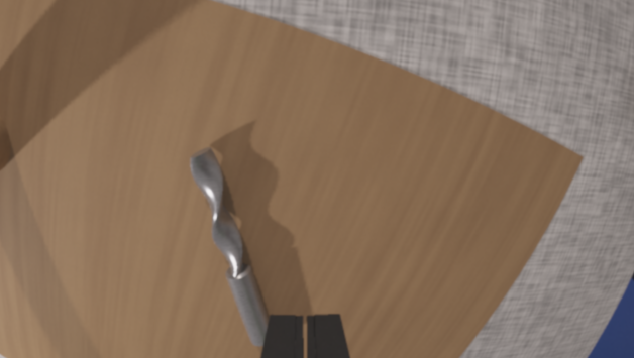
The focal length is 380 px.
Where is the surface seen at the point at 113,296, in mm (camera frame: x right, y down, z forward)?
(-104, 63, 173)

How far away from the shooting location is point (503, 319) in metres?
0.19

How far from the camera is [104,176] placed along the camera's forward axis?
0.15 metres

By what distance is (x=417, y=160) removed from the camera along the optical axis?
0.503 feet

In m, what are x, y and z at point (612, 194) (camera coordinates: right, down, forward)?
(0.162, 0.011, 0.168)

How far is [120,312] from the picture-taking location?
17.7 cm

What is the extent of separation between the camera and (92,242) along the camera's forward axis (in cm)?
16.1

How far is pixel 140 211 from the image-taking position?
0.15 meters

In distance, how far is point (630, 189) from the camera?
0.551 feet

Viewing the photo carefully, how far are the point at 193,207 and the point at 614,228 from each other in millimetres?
227

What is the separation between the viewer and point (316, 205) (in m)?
0.16

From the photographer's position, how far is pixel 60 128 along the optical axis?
139 mm

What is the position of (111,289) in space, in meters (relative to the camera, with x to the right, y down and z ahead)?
(-0.104, 0.058, 0.171)
